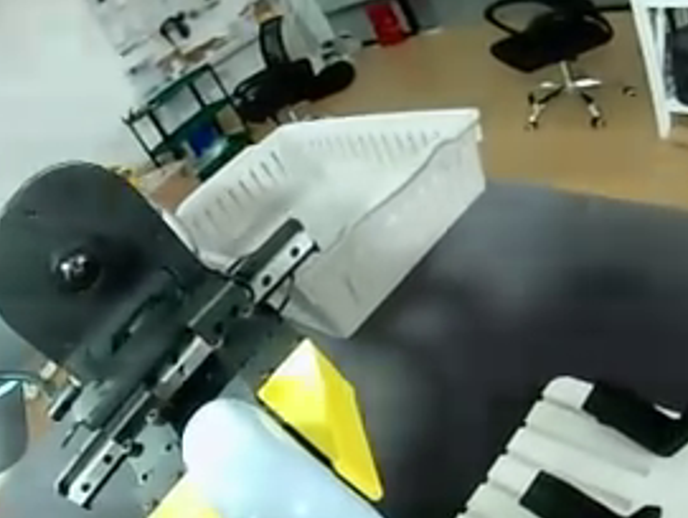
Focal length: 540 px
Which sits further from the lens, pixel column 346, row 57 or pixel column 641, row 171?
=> pixel column 346, row 57
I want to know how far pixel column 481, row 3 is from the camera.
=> 391.6 cm
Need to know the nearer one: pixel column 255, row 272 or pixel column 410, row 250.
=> pixel column 255, row 272
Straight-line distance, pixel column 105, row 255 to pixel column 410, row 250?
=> 31.3 cm
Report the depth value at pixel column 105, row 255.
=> 17.9 cm
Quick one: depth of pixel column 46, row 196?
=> 16.4 cm
